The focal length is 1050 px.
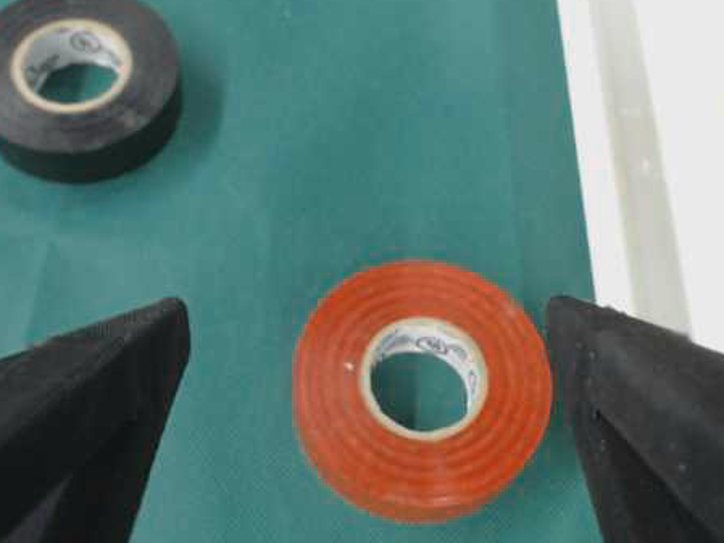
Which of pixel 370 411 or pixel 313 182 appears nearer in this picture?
pixel 370 411

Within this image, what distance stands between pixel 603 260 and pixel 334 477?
9.4 centimetres

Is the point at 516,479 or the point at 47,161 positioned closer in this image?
the point at 516,479

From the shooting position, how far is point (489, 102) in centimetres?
35.8

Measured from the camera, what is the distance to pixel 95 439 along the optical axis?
0.390ft

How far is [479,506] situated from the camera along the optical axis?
0.939 feet

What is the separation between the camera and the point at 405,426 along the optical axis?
0.994 feet

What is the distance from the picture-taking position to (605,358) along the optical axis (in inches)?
4.93

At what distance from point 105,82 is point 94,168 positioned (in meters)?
0.04

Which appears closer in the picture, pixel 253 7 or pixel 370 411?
pixel 370 411

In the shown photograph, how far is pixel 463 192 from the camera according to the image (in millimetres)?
341

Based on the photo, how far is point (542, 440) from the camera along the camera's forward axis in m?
0.30

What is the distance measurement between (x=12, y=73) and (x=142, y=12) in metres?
0.05

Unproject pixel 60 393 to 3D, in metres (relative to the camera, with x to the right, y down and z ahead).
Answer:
(-0.031, 0.013, 0.109)

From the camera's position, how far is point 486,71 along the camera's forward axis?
0.36 m

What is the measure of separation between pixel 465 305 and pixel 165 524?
104mm

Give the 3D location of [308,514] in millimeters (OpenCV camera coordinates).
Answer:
(-15, 68, 290)

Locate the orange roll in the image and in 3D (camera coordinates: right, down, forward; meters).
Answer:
(423, 385), at (0.018, 0.034, 0.309)
